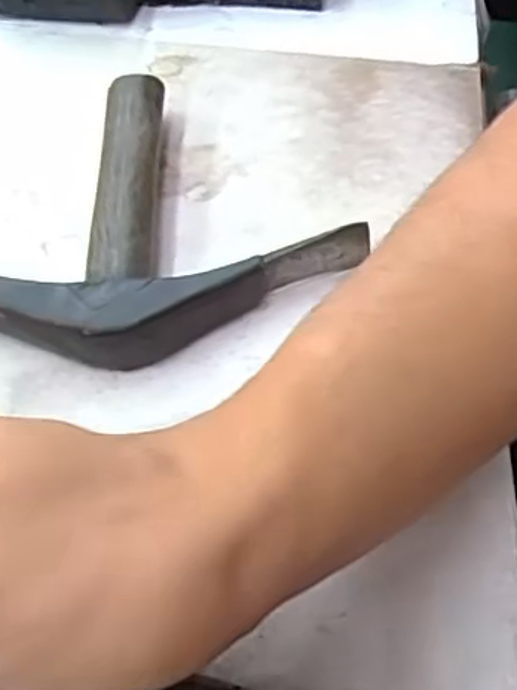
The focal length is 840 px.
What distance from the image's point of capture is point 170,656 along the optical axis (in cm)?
16.8

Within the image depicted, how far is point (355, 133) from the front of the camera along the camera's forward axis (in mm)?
355

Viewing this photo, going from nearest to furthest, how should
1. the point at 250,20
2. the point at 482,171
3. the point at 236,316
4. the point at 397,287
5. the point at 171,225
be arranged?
the point at 397,287, the point at 482,171, the point at 236,316, the point at 171,225, the point at 250,20

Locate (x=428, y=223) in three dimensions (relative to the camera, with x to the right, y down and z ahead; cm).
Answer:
(4.7, -3.4, 22.9)

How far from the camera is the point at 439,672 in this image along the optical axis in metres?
0.238

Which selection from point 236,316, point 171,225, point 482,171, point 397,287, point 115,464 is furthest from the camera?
point 171,225

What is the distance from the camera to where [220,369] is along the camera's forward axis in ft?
0.987

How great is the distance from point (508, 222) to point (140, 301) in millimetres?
126

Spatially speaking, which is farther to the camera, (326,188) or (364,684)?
(326,188)

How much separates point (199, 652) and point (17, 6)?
345mm

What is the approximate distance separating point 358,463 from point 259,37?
26.7 cm

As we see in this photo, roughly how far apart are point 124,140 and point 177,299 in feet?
0.274

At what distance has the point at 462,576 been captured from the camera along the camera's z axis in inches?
9.96

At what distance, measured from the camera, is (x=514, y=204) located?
0.736 feet

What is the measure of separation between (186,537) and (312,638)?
91 mm

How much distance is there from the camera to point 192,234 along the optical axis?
0.335 m

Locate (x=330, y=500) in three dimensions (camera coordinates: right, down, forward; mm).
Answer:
(17, 36, 199)

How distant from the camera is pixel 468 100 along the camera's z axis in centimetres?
36.3

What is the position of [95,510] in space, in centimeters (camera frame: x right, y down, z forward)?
(-3.1, 3.1, 16.6)

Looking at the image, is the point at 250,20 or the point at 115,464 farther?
the point at 250,20

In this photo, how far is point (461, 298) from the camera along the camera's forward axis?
21.3cm

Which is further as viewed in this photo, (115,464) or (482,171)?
(482,171)

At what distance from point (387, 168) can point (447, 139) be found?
32 mm
